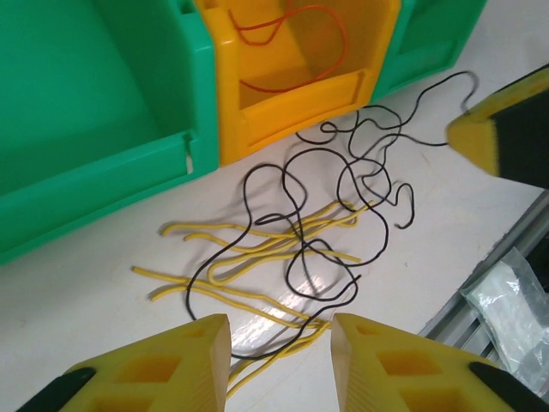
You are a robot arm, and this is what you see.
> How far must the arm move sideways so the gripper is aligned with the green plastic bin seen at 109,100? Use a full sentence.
The lateral move that lines the hand up with the green plastic bin seen at 109,100 is 9.0 centimeters left.
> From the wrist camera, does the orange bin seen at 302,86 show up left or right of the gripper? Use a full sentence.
In this image, the orange bin seen at 302,86 sits on the gripper's right.
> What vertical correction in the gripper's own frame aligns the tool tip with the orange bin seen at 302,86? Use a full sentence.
In the tool frame, the vertical correction needed to align with the orange bin seen at 302,86 is 4.9 centimeters up.
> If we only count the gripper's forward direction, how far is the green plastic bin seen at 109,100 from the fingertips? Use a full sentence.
The gripper's remaining advance to be level with the green plastic bin seen at 109,100 is 11.4 centimeters.
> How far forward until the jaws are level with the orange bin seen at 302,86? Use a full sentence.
The forward offset of the orange bin seen at 302,86 from the gripper's fingertips along the gripper's axis is 14.5 centimeters.
